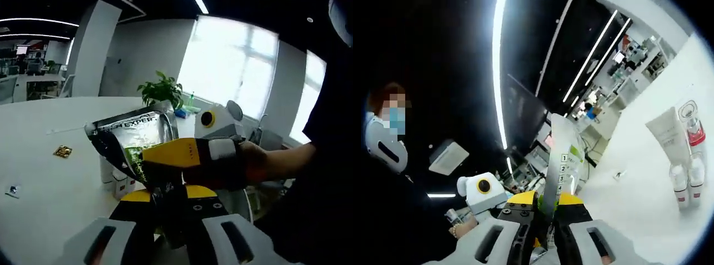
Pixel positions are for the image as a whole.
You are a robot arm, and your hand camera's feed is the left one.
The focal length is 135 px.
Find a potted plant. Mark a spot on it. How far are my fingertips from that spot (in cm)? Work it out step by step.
Where the fingertips would meet: pixel (163, 175), depth ≈ 12.4 cm
Potted plant: pixel (164, 89), depth ≈ 105.3 cm
Forward = object depth - fingertip depth = 105.3 - 12.4 = 92.9 cm
Right of the fingertips ≈ -1.6 cm
Down from the fingertips ≈ -32.9 cm
Straight-line distance = √(forward² + right² + down²) = √(92.9² + (-1.6)² + (-32.9)²) = 98.6 cm
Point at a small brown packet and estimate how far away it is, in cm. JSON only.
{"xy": [62, 151], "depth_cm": 37.3}
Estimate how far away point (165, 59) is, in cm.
266.8
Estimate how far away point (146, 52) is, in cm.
285.4
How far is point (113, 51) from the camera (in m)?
3.33
